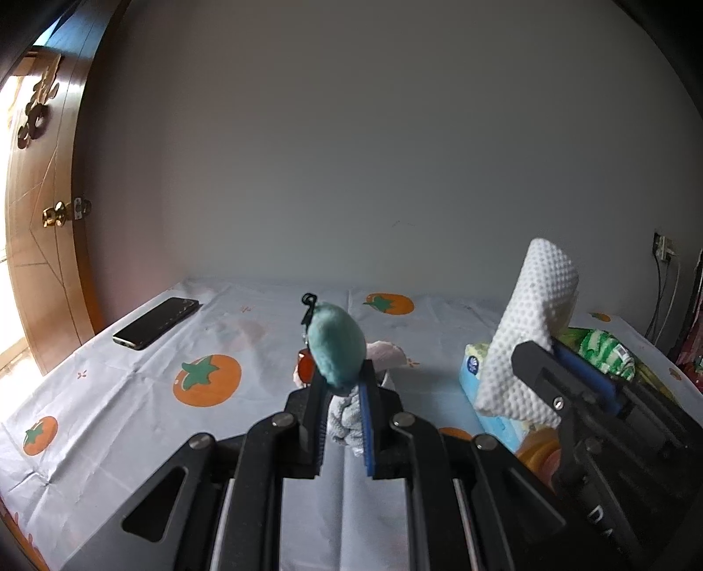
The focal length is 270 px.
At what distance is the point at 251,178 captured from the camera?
1.518 ft

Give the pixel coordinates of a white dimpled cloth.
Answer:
[523,334]

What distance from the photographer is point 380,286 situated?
1.719 feet

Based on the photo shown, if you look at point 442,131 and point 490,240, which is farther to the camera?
point 490,240

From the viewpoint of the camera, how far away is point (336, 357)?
0.341ft

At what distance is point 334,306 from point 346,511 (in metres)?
0.141

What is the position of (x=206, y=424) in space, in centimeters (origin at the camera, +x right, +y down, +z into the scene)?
(-12.2, 11.1, 19.8)

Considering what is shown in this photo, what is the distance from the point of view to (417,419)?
78mm

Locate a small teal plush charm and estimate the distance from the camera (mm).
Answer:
(336, 352), 104 mm

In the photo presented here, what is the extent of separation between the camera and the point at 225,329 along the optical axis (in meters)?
0.353

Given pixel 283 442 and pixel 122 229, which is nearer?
pixel 283 442

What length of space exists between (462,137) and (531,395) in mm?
480

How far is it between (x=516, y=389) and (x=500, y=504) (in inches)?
2.99

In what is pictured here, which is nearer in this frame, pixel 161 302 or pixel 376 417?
pixel 376 417

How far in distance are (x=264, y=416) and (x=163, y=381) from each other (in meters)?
0.129

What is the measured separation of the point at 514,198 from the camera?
1.408 ft

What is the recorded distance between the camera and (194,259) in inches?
20.99

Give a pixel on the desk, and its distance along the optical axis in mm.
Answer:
(132, 395), 204 mm

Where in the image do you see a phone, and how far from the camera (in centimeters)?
(156, 323), 33.8 centimeters

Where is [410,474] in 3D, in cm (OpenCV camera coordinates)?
(1.8, 4.7, 6.0)

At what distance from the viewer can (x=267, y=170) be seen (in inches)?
17.92
